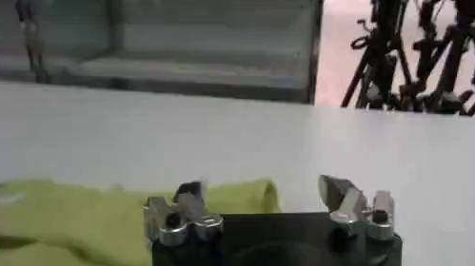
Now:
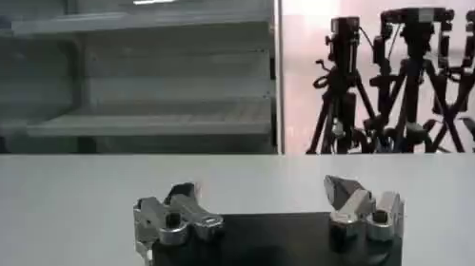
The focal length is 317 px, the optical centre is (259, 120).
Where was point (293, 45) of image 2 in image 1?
[333, 2]
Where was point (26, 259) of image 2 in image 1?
[109, 177]
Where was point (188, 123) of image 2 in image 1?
[225, 73]
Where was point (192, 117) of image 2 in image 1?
[228, 68]
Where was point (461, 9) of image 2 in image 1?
out of view
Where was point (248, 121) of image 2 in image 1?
[285, 76]
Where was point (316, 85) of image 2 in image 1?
[354, 45]
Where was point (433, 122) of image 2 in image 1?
[470, 93]
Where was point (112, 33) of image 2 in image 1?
out of view
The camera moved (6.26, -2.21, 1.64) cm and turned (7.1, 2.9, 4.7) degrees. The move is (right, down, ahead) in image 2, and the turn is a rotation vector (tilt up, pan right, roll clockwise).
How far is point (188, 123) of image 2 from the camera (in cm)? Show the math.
Same point in image 1: (225, 73)
Lens distortion: small
Corrected for the turn = (225, 73) rotated by (-7.1, -2.9, -4.7) degrees = (207, 116)
Parallax in x = 207 - 188 = 19 px
Pixels from centre = 207 - 259 = -52 px
Depth = (focal length * move right - pixels from centre * move ahead) / parallax = (317 * 6.26 - (-52) * 1.64) / 19 = (1984.42 - (-85.28)) / 19 = 2069.7 / 19 = 108.9 cm
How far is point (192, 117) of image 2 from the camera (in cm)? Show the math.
Same point in image 1: (228, 68)
Lens distortion: small
Corrected for the turn = (228, 68) rotated by (-7.1, -2.9, -4.7) degrees = (210, 111)
Parallax in x = 210 - 192 = 18 px
Pixels from centre = 210 - 259 = -49 px
Depth = (focal length * move right - pixels from centre * move ahead) / parallax = (317 * 6.26 - (-49) * 1.64) / 18 = (1984.42 - (-80.36)) / 18 = 2064.78 / 18 = 114.7 cm
